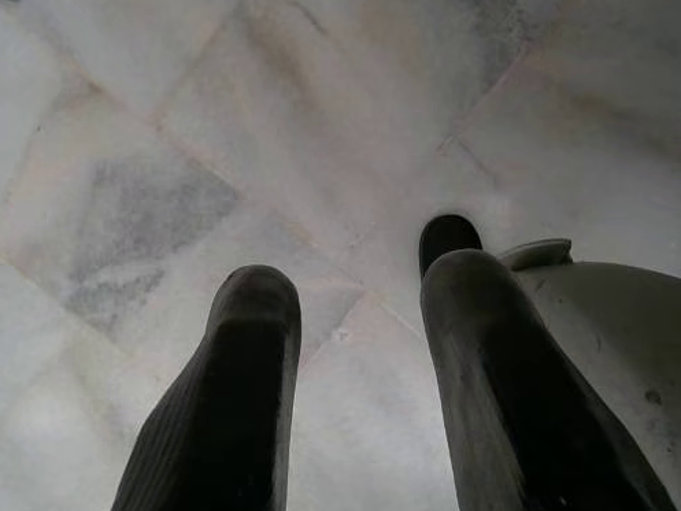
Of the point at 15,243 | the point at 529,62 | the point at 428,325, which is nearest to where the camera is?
the point at 428,325

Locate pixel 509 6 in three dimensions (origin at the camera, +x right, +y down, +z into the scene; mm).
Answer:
(177, -262, 592)

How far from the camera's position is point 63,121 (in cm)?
64.7

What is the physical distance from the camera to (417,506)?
0.651 metres

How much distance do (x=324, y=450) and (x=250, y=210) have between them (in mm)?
295

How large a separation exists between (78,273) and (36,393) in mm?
169

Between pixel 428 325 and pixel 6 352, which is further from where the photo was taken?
pixel 6 352

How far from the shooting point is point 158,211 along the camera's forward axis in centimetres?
64.7

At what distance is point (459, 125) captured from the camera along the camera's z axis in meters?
0.608

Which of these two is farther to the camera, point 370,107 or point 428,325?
point 370,107

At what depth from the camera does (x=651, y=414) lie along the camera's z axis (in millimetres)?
117

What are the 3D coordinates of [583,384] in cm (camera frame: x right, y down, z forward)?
(3.2, 1.7, 7.5)

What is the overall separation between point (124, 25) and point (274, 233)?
0.960 feet

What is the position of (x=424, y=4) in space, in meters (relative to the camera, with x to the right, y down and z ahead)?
(0.089, -0.267, 0.599)

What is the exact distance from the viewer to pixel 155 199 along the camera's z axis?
25.44 inches

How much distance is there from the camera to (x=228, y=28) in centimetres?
61.9

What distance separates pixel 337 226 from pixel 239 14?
10.21 inches

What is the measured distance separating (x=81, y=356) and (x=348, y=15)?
0.511 meters

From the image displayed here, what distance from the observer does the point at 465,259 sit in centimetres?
9.9

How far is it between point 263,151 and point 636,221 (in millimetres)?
412

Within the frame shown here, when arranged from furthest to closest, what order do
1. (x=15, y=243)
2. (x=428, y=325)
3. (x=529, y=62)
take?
(x=15, y=243) → (x=529, y=62) → (x=428, y=325)

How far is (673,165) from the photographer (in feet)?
1.948
